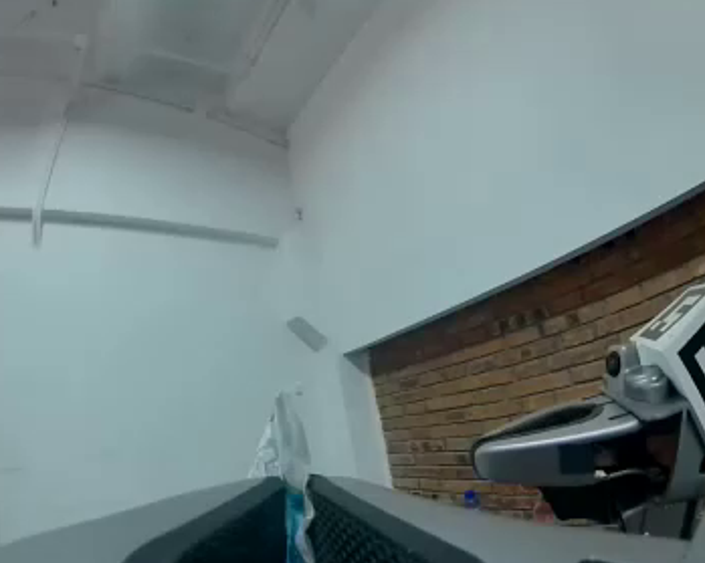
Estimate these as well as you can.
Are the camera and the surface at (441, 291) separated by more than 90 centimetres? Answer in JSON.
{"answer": true}

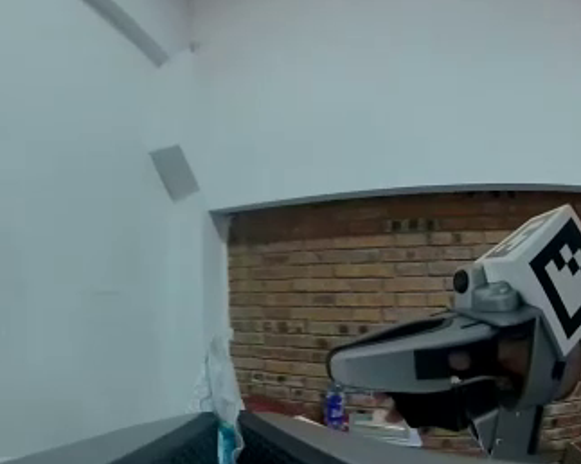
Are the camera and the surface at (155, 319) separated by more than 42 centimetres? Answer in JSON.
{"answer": true}

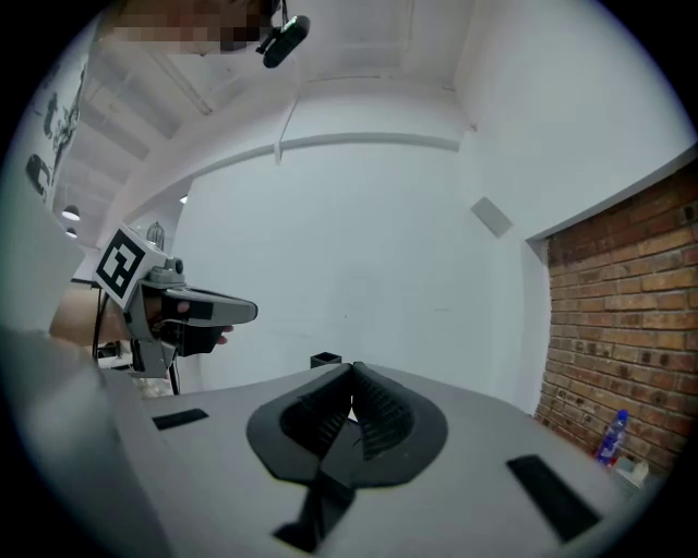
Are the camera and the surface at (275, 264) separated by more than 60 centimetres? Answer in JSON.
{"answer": true}

